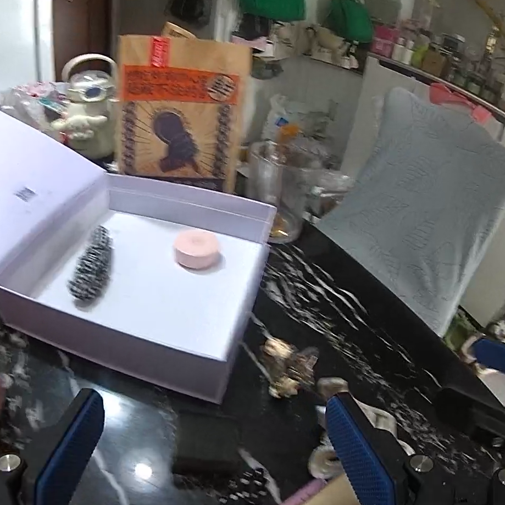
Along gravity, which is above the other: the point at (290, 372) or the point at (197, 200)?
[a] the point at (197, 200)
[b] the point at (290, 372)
[a] the point at (197, 200)
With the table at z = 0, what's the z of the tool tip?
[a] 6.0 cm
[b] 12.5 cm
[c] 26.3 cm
[b] 12.5 cm
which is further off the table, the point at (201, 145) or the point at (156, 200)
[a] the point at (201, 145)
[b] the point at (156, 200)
[a] the point at (201, 145)
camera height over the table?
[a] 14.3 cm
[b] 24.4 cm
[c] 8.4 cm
[b] 24.4 cm
